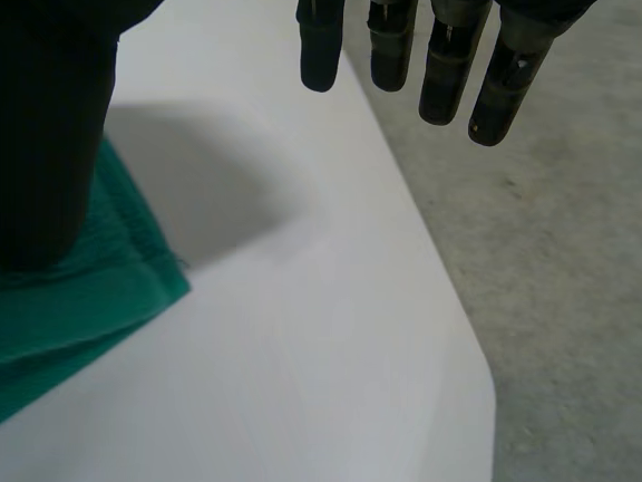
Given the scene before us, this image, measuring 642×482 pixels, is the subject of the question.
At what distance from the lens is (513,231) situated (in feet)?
1.69

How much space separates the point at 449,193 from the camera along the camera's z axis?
0.53 meters

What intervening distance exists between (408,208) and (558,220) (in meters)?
0.16

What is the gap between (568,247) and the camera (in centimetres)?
49.7

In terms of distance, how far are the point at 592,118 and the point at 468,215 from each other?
0.516 ft

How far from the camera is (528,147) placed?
486mm

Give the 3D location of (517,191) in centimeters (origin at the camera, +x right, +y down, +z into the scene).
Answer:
(22.1, -5.6, 50.2)

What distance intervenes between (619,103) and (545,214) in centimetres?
12.8

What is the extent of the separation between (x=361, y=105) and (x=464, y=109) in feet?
0.38

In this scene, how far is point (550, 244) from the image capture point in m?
0.50

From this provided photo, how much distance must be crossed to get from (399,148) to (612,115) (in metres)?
0.22

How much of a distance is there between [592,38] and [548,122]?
8.4cm

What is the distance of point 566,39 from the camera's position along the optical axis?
0.45 meters

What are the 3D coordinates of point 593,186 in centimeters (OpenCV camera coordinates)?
(28.8, -5.7, 47.2)

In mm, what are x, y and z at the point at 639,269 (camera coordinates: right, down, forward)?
(338, 30, 476)

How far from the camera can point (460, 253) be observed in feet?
1.79

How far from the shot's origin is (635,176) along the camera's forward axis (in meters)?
0.46

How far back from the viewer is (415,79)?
20.10 inches
